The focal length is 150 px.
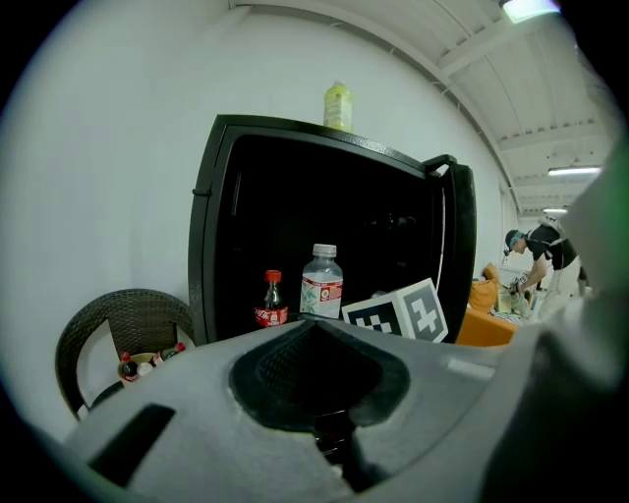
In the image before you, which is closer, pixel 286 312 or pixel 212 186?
pixel 212 186

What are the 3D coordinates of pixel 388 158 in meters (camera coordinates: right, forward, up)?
(0.109, 0.188, 0.135)

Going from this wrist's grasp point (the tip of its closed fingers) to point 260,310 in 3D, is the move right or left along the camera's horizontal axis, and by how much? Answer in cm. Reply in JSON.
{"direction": "left", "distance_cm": 10.3}

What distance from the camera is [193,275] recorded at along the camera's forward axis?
14.0 cm

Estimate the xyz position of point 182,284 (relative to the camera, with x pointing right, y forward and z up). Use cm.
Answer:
(-49.7, 43.7, -13.3)

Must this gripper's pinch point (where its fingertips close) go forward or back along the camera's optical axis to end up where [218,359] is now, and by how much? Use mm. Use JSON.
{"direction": "back", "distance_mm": 58}

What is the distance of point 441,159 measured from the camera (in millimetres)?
184

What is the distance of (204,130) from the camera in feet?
1.353

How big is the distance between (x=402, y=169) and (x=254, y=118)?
0.222m

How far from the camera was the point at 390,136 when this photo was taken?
65.7 cm

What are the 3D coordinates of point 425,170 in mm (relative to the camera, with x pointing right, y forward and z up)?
(192, 207, 138)

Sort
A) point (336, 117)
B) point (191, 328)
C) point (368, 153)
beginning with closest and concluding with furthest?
point (368, 153) < point (336, 117) < point (191, 328)

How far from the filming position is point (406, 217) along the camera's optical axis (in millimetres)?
250

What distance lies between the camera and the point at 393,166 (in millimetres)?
191

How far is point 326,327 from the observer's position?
3.70 inches

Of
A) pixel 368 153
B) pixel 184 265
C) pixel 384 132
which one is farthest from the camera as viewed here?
pixel 384 132

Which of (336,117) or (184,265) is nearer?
(336,117)

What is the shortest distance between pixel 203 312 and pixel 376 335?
0.184m

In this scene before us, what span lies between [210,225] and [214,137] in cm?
11.1

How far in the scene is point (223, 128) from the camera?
136 mm

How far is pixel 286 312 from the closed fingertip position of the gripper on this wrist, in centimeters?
17.3

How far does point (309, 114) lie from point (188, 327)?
3.156ft

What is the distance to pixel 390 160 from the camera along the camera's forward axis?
0.189 meters

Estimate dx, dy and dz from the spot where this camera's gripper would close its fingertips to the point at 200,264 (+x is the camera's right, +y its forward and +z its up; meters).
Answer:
(-0.137, 0.032, 0.036)

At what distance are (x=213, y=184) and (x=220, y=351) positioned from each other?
0.163 metres

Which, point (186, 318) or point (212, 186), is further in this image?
point (186, 318)

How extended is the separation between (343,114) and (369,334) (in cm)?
32.9
